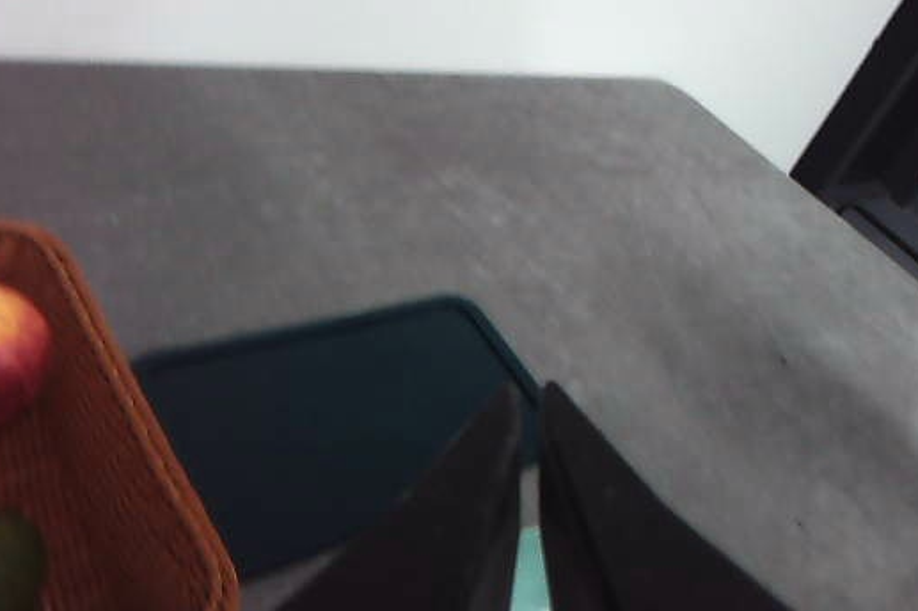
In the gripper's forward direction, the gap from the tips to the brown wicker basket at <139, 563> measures 0.20 meters.
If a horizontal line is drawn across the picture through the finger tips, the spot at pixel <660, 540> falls below it.
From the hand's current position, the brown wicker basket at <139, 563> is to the left.
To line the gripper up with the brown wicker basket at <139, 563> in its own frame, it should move 0.19 meters left and 0.22 meters down.
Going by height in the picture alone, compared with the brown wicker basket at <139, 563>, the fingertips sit higher.
